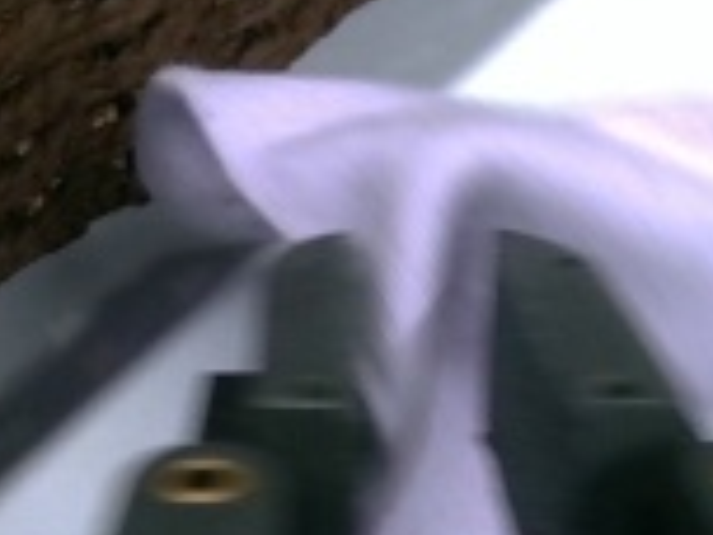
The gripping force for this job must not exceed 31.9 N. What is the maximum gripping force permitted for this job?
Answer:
The maximum gripping force permitted is 31.9 N.
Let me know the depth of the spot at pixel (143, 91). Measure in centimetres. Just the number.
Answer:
15.3
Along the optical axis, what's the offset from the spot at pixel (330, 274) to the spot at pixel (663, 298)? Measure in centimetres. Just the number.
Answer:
4.3
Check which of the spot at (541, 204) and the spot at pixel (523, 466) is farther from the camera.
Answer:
spot at (541, 204)
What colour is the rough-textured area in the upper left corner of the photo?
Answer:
Dark brown
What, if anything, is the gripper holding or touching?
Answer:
The gripper is holding a piece of pale lilac fabric between its fingers.
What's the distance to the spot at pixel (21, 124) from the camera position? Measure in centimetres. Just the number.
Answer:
13.7
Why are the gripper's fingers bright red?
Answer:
The gripper's fingers are not bright red; they are dark, close to black.
